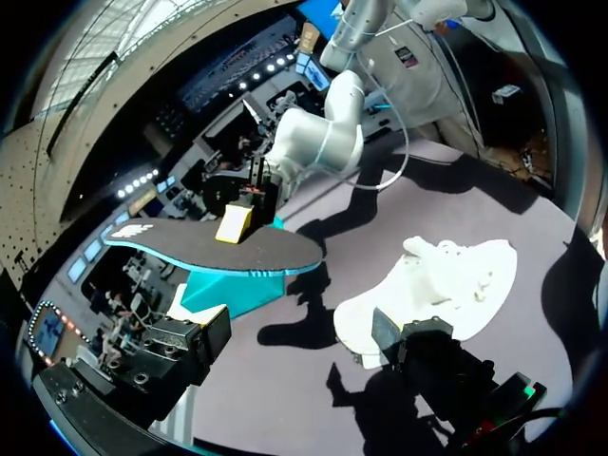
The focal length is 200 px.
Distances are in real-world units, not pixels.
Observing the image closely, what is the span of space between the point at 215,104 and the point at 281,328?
6.122 m

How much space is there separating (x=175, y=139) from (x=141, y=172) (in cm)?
176.9

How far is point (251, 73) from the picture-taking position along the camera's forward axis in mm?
4185

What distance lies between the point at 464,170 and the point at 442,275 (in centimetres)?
41.0

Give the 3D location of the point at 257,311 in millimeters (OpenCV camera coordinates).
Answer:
(-117, 209, 497)

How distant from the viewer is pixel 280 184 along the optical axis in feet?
1.044

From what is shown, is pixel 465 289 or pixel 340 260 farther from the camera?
pixel 340 260

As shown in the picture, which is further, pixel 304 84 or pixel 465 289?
pixel 304 84

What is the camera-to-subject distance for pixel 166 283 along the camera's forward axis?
387.8 cm

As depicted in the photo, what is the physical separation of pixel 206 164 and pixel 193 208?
4.828ft

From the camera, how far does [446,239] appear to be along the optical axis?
1.020 ft

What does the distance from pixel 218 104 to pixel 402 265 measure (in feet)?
20.266

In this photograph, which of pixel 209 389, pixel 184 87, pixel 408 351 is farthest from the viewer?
pixel 184 87

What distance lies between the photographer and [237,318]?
52.4 cm

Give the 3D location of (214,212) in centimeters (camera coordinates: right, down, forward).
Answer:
(-13.0, -3.0, 27.7)

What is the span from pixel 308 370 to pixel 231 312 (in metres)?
0.301

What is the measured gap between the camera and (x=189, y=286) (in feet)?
1.837

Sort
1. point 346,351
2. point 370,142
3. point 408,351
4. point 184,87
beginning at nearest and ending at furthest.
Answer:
point 408,351, point 346,351, point 370,142, point 184,87

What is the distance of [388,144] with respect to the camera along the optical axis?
0.735 m

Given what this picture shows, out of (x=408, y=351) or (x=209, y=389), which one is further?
(x=209, y=389)

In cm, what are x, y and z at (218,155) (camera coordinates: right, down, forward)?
(-247.4, -229.8, 532.4)

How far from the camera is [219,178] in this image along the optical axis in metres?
0.259

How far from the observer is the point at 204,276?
647 mm
